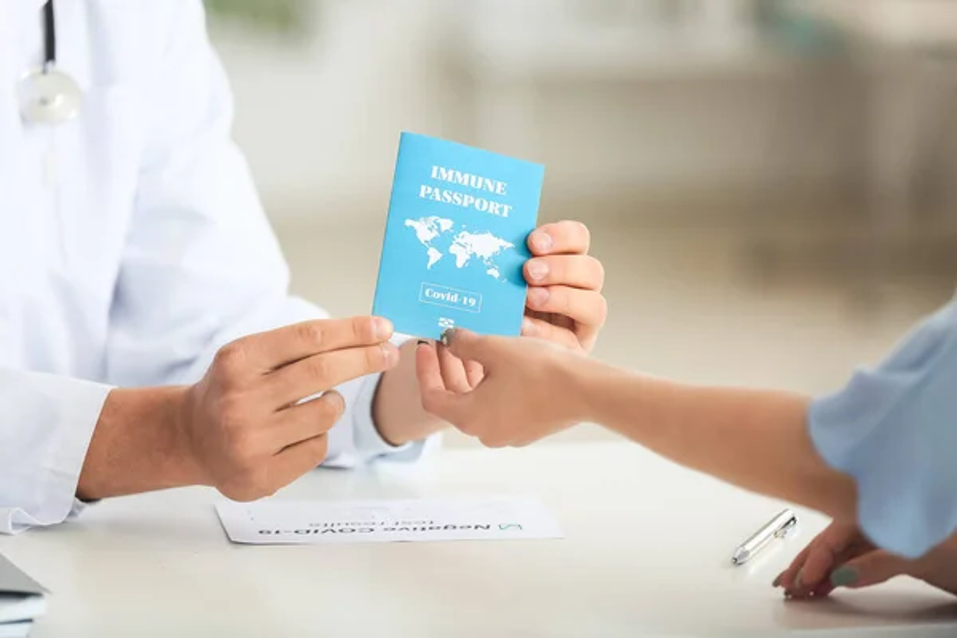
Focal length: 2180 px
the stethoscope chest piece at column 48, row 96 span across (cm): 5
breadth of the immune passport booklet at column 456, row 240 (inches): 4
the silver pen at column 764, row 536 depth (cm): 142
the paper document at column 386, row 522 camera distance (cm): 146
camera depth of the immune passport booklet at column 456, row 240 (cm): 144
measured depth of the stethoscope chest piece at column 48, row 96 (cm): 161
